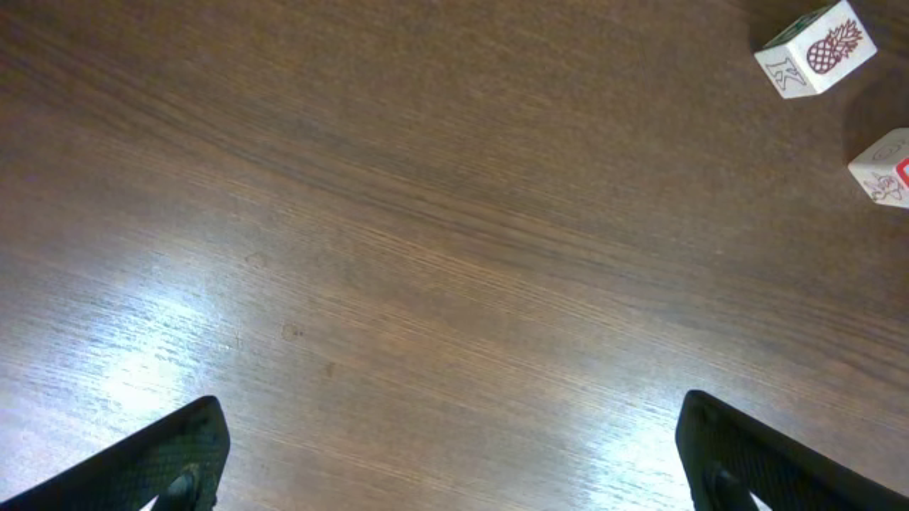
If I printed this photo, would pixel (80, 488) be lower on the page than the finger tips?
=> Yes.
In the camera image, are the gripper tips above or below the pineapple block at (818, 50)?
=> In the camera image, the gripper tips are below the pineapple block at (818, 50).
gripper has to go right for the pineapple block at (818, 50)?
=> Yes.
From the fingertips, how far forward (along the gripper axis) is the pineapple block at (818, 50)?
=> Around 0.166m forward.
